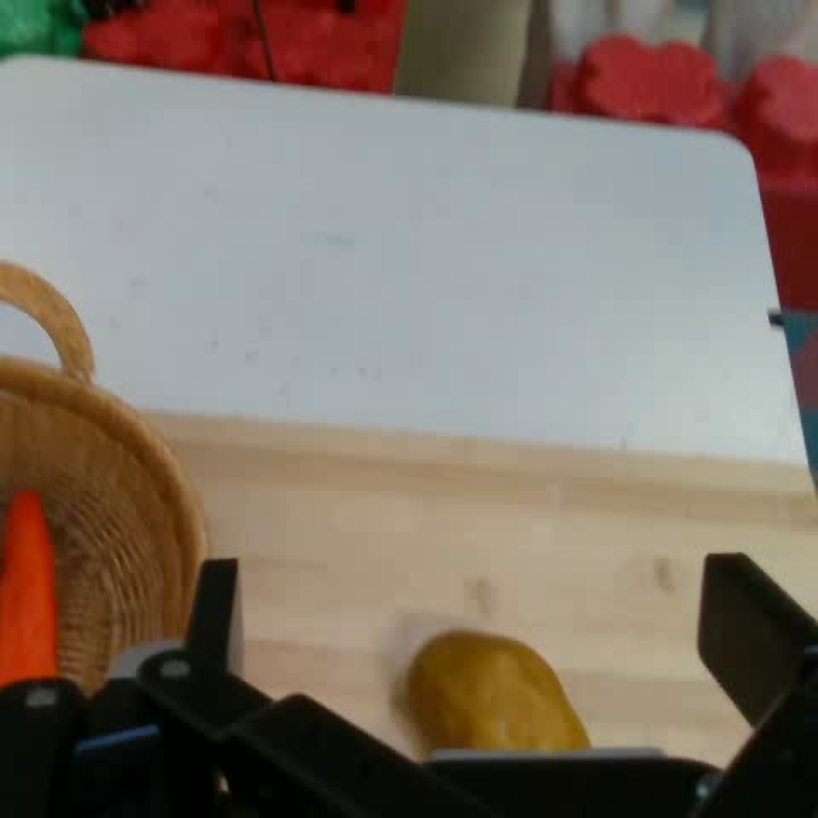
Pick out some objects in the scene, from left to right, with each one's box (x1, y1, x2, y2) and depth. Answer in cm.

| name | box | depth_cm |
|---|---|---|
| red plastic block | [84, 0, 406, 92] | 115.0 |
| wooden cutting board | [155, 416, 818, 763] | 55.0 |
| yellow potato | [407, 632, 590, 752] | 45.5 |
| red plastic block | [550, 37, 818, 312] | 103.8 |

